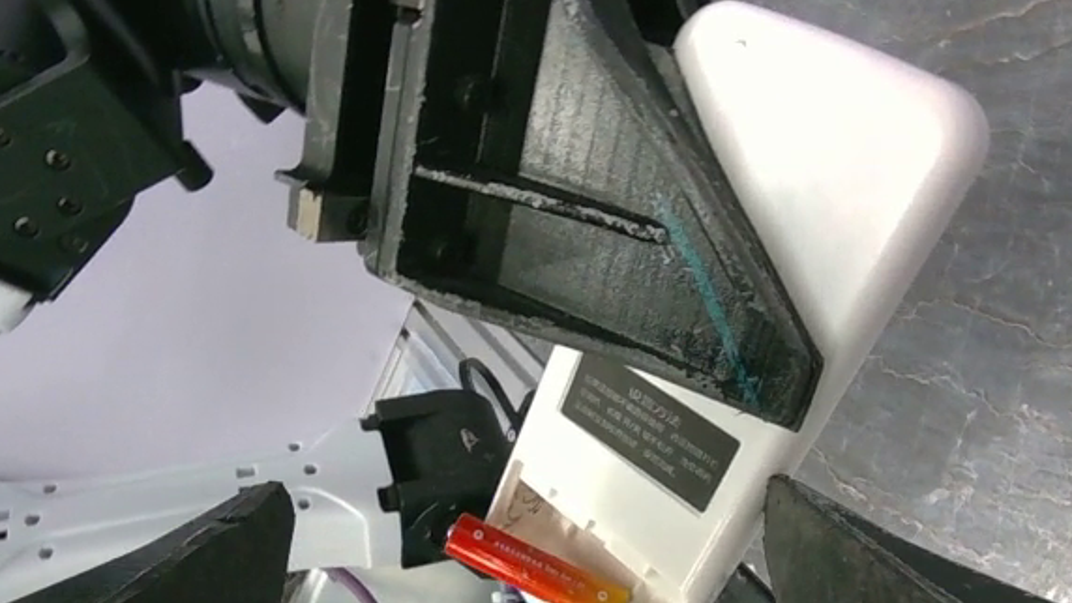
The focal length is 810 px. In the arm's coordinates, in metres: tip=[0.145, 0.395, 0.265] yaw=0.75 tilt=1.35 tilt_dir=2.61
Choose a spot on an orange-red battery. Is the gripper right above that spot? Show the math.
Orange-red battery: at (593, 600)
Spot straight below the gripper: (621, 515)
Gap right in the image ≈ -0.016 m
Gap up in the image ≈ -0.015 m
Image right, in the arm's axes = (cos(yaw), sin(yaw)) = (cos(0.75), sin(0.75)) = (0.732, 0.682)
Image up, in the arm's axes = (-sin(yaw), cos(yaw)) = (-0.682, 0.732)
Move = gap right × image right + gap up × image up = -0.016 × (0.732, 0.682) + (-0.015) × (-0.682, 0.732) = (-0.001, -0.022) m
Goal = tip + move = (0.145, 0.395) + (-0.001, -0.022) = (0.144, 0.373) m
Distance to move = √((-0.001)² + (-0.022)²) = 0.022 m
Lined up (within 0.02 m)? 0.022 ≥ 0.02, so no
